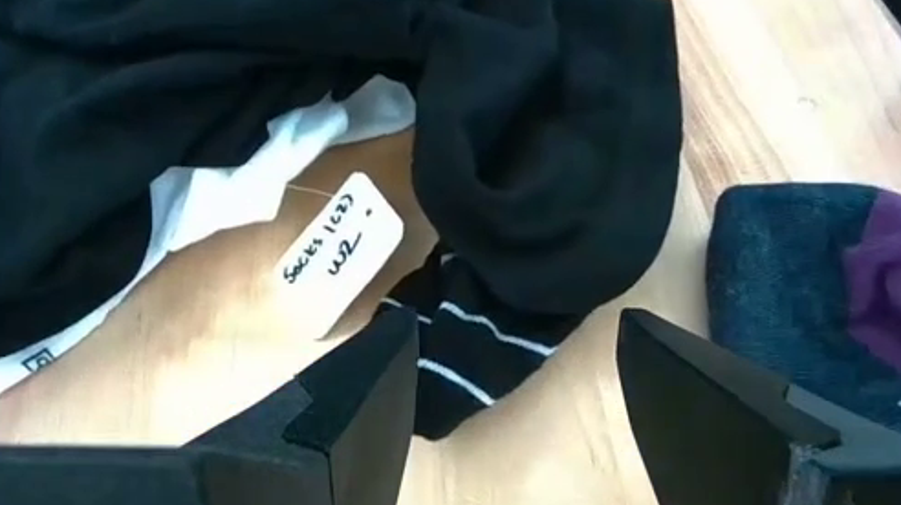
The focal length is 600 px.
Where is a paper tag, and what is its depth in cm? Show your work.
Position in the image: (332, 260)
Endpoints: (291, 310), (384, 199)
Size in the image = sqrt((384 - 291)^2 + (310 - 199)^2) = 145 px
Physical size: about 5.2 cm
Depth = focal length * physical size / size in the image = 600 * 5.2 / 145 = 21.5 cm
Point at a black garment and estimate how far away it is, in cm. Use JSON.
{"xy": [88, 52], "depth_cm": 19.5}
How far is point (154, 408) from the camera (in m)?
0.20
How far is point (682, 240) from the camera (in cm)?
19.8
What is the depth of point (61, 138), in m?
0.18
